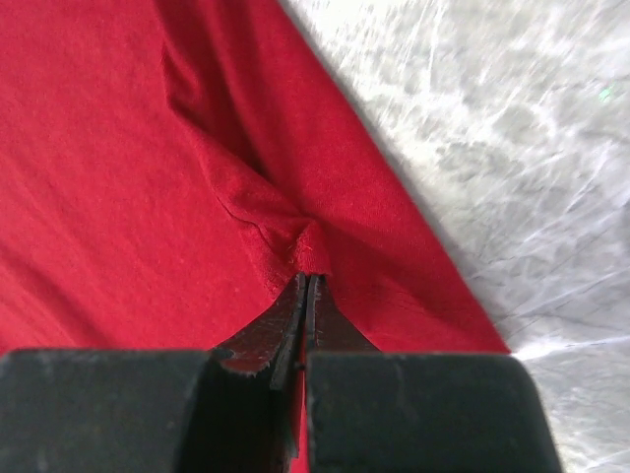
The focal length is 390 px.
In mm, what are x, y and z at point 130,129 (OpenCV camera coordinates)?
(-100, -55, 201)

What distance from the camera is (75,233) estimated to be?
263 mm

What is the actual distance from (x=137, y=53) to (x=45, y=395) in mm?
185

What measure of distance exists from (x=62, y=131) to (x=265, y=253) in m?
0.15

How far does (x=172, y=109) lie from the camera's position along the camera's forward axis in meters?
0.17

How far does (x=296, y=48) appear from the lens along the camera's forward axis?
14.5 cm

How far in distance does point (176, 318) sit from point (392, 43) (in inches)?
8.25

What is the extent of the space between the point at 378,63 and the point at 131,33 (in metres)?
0.12

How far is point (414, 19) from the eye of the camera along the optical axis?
0.410 ft

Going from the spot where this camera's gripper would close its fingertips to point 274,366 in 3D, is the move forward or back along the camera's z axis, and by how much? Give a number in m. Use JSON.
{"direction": "back", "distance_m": 0.081}

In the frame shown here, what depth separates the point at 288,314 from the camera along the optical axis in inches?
3.99

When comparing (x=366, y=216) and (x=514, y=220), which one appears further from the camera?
(x=366, y=216)

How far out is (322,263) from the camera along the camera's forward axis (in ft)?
0.55

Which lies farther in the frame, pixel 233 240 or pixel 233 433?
pixel 233 240

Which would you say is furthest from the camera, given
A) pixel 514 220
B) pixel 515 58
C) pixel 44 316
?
pixel 44 316

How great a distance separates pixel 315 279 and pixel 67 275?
251 mm

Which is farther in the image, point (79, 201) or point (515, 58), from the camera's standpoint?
point (79, 201)

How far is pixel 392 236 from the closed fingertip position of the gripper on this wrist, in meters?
0.04

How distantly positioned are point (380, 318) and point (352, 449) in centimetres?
14.9

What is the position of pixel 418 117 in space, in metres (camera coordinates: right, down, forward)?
(0.034, -0.041, 0.138)

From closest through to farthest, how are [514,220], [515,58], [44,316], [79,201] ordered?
[515,58] < [514,220] < [79,201] < [44,316]

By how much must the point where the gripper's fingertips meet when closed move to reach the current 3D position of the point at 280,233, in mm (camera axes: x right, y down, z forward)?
(-14, -19, 23)

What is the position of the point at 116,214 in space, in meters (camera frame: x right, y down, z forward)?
(-0.125, -0.012, 0.234)

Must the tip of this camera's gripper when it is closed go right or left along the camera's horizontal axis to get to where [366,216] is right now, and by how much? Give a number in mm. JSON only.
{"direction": "right", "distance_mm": 23}

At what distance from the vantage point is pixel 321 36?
0.460 ft

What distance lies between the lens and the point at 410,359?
0.03 meters

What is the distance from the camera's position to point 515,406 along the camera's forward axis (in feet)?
0.10
